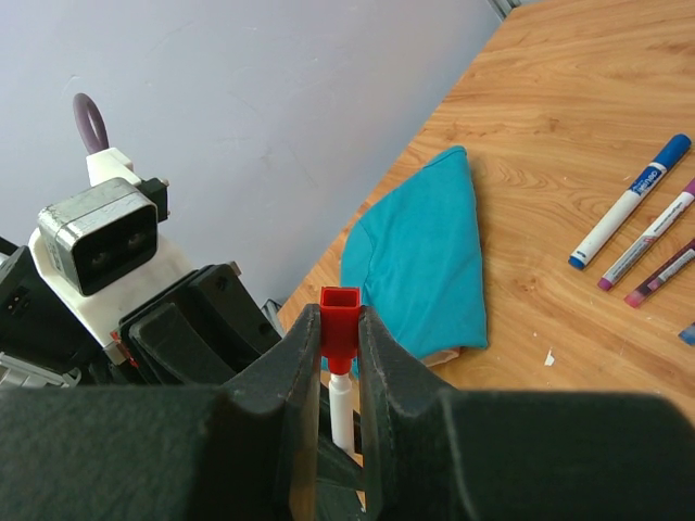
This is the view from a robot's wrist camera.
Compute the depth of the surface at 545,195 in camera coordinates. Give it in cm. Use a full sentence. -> In this image, the depth of the surface at 545,195 is roughly 46.1 centimetres.
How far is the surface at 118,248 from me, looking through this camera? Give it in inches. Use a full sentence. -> The camera is separated from the surface at 118,248 by 7.4 inches.
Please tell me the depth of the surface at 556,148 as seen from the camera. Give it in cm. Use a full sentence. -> From where the picture was taken, the surface at 556,148 is about 48.8 centimetres away.
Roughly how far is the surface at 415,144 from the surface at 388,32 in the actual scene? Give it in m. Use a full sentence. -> The surface at 388,32 lies at a distance from the surface at 415,144 of about 0.208 metres.
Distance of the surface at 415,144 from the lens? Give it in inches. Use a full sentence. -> The surface at 415,144 lies at roughly 29.5 inches from the camera.
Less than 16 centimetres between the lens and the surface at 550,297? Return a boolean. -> False
